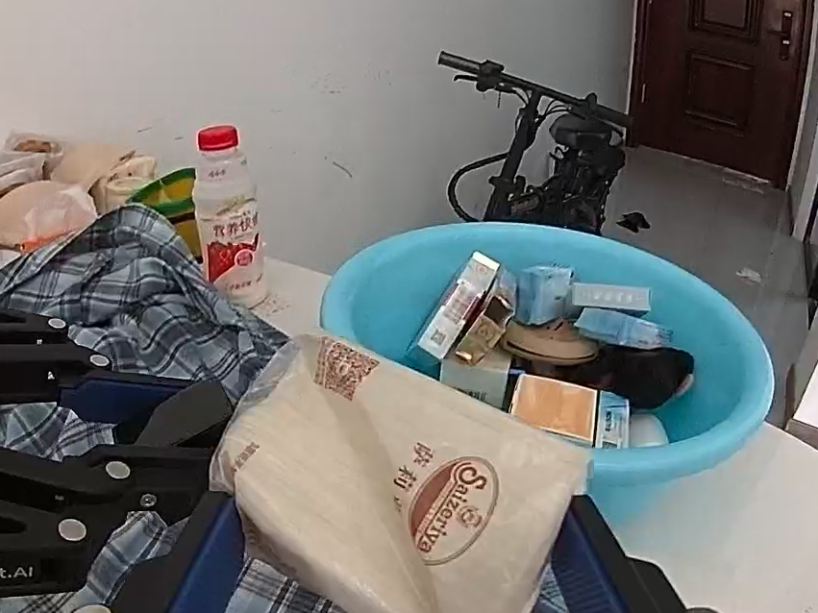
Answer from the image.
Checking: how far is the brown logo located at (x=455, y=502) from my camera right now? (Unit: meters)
0.108 meters
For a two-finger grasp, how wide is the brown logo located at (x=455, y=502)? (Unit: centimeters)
1.5 centimeters
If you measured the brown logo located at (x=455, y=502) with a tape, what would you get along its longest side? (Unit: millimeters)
21 millimeters
